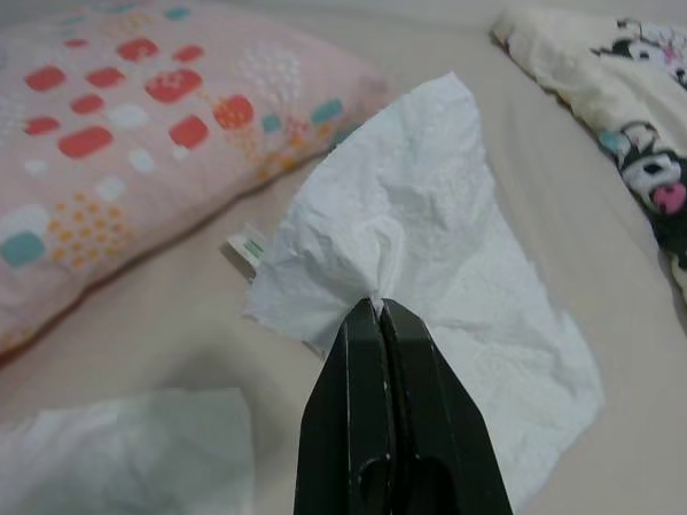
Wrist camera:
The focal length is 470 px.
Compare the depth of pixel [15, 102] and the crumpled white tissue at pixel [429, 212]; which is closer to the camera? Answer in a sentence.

The crumpled white tissue at pixel [429, 212] is nearer the lens.

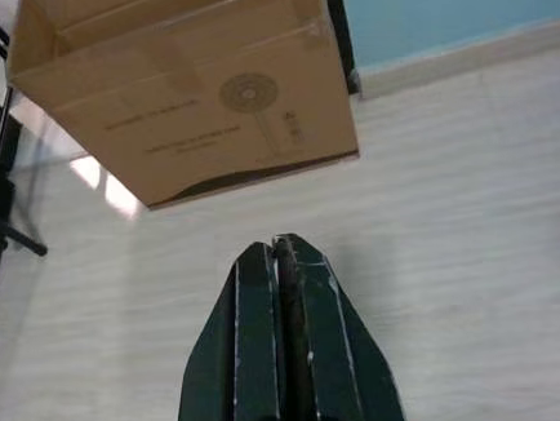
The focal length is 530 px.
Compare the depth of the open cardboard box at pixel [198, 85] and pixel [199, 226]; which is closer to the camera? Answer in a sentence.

The open cardboard box at pixel [198, 85] is nearer the lens.

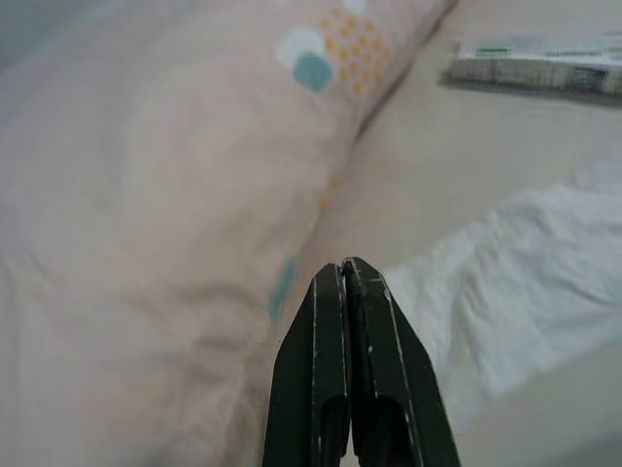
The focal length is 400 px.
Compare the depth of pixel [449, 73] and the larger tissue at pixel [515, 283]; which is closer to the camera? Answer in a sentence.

The larger tissue at pixel [515, 283] is nearer the lens.

